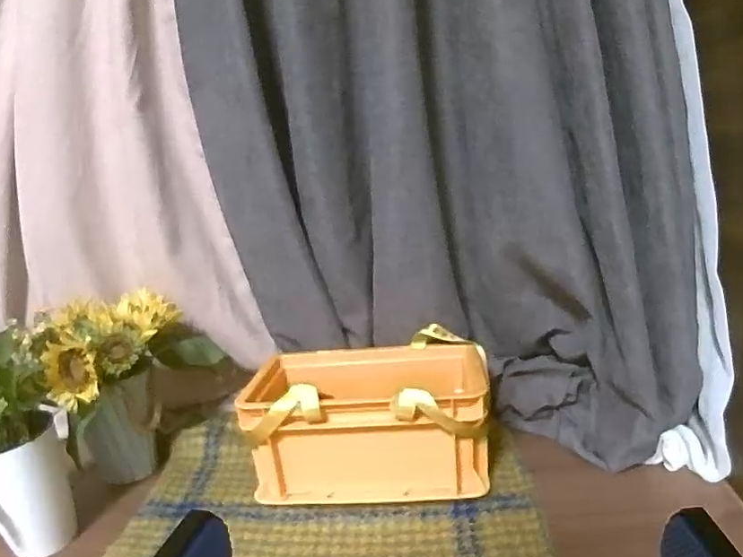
Not the length, the width: how wide is the crate @ (370, 455)?
28.1cm
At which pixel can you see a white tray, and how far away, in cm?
I don't see a white tray.
